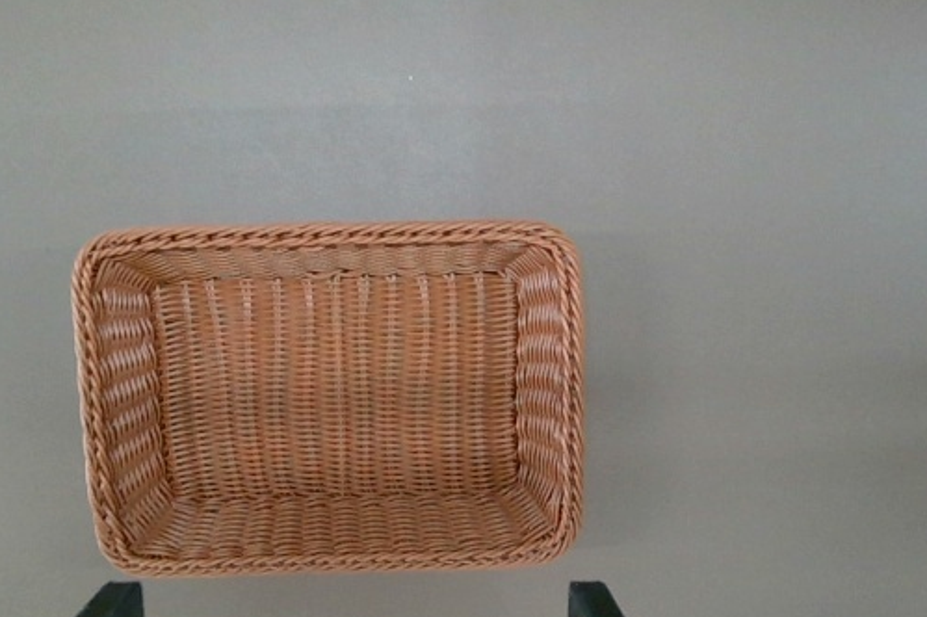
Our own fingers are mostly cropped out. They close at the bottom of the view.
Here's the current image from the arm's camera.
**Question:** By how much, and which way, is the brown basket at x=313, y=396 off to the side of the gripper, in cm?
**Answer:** left: 5.9 cm

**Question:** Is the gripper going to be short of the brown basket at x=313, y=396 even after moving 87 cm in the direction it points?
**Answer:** nope

